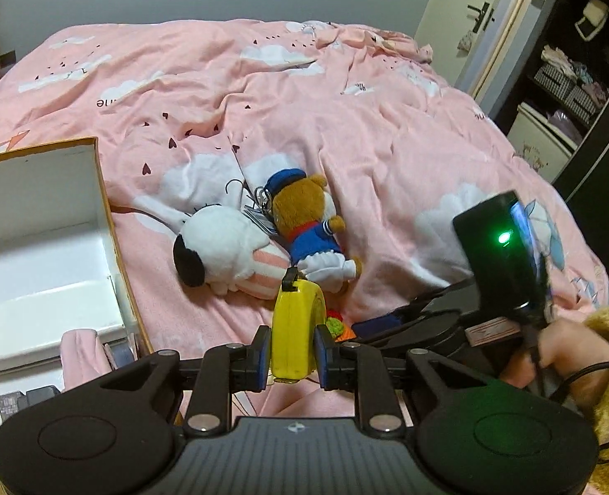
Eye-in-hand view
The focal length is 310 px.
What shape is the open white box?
The open white box is rectangular.
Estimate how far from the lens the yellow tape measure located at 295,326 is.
~0.148 meters
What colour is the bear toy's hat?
The bear toy's hat is blue.
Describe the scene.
A black gripper holds a yellow object above a bed with a pink, cloud-patterned cover. Two plush toys lie on the bed, with an open white box to the left. On the right, a hand holds a black device with a green light, and a door and shelves are visible behind.
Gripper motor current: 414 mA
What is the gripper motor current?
414 mA
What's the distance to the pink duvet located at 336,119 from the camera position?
~0.370 meters
